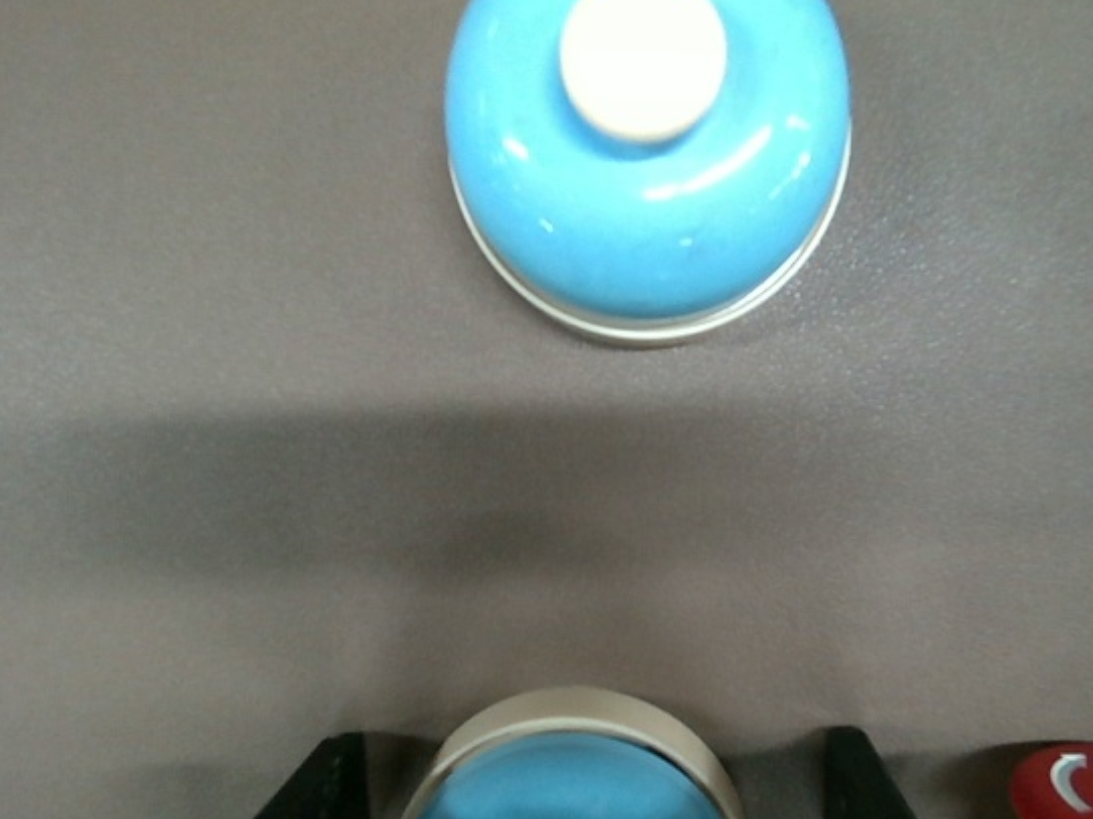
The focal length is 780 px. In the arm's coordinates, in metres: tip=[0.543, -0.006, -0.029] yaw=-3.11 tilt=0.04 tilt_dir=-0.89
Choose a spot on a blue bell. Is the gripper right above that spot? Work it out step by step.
Blue bell: pixel (569, 817)
Where the gripper would land: (594, 749)
Offset right in the image ≈ 0.001 m
Offset up in the image ≈ 0.013 m, ignoring height (the point only appears below the landing spot because of the viewpoint)
Image right, in the arm's axes = (cos(yaw), sin(yaw)) = (cos(-3.11), sin(-3.11)) = (-1.000, -0.032)
Image up, in the arm's axes = (-sin(yaw), cos(yaw)) = (0.032, -1.000)
Move = offset right × image right + offset up × image up = 0.001 × (-1.000, -0.032) + 0.013 × (0.032, -1.000) = (-0.001, -0.013) m
New position = tip + move = (0.543, -0.006) + (-0.001, -0.013) = (0.542, -0.019) m
Distance to move = √((-0.001)² + (-0.013)²) = 0.013 m
Lined up (within 0.02 m)? 0.013 < 0.02, so yes
